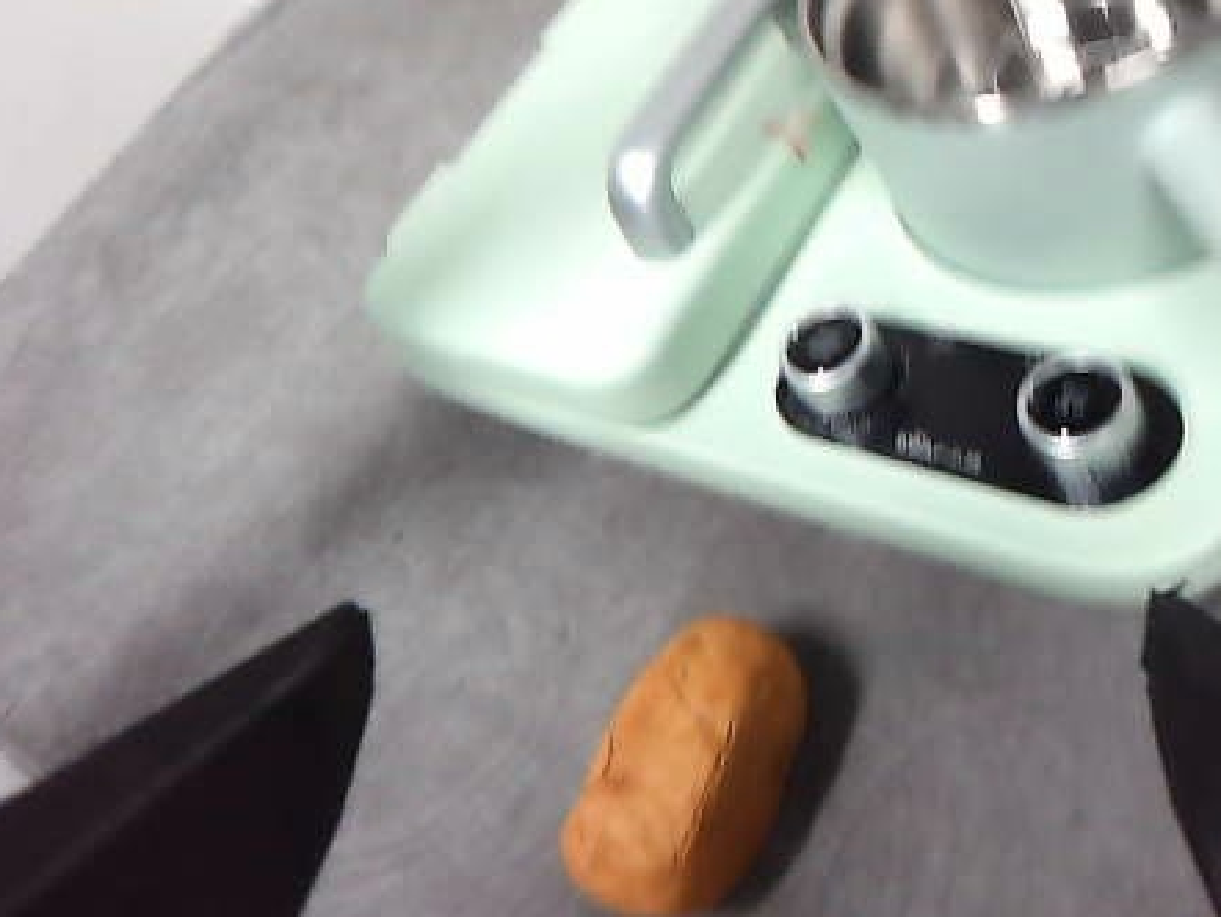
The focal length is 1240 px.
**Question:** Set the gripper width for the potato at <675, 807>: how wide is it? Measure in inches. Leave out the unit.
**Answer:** 2

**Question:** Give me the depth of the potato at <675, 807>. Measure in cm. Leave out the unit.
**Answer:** 36

